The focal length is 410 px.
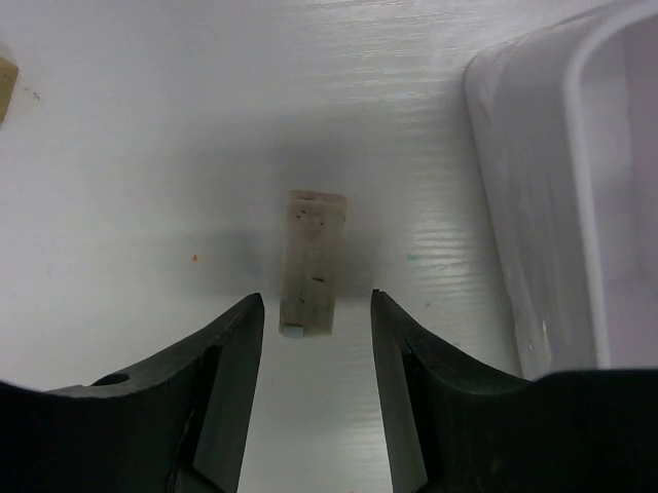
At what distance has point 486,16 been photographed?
0.117 meters

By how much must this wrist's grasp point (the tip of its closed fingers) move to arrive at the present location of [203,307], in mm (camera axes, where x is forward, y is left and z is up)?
(13, 46, -4)

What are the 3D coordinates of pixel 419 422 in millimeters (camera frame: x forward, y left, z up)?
(71, -16, -30)

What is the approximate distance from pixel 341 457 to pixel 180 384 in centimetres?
14.6

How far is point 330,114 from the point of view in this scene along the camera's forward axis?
130mm

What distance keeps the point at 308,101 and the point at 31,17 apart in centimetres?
8.7

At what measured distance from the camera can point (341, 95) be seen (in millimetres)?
128

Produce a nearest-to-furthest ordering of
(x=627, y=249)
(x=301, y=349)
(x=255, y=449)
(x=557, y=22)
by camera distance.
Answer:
(x=557, y=22)
(x=627, y=249)
(x=301, y=349)
(x=255, y=449)

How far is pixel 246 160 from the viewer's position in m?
0.138

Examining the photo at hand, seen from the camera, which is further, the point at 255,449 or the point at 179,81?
the point at 255,449

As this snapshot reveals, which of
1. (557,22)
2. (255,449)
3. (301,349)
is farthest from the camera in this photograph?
(255,449)

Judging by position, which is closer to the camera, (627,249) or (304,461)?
(627,249)

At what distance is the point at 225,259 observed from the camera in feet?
0.502

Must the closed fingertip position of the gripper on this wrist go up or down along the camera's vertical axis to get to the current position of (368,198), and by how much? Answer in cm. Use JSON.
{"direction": "up", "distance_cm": 3.7}

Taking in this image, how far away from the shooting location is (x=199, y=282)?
0.517ft

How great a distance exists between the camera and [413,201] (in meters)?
0.141

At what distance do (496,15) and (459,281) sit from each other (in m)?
0.088

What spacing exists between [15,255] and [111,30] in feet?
0.310

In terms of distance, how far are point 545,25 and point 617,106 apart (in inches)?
1.32

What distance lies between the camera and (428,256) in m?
0.149

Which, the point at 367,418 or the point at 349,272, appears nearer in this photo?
the point at 349,272

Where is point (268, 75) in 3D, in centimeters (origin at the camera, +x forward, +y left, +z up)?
(12.6, 1.9, 5.4)

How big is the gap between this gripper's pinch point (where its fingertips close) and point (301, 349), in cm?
3.0

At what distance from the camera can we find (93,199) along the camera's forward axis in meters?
0.146

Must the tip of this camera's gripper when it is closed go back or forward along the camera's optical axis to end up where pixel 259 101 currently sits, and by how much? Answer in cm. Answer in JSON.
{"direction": "back", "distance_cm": 2.0}

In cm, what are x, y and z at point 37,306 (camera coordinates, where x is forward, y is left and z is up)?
(16.5, 12.1, -2.4)
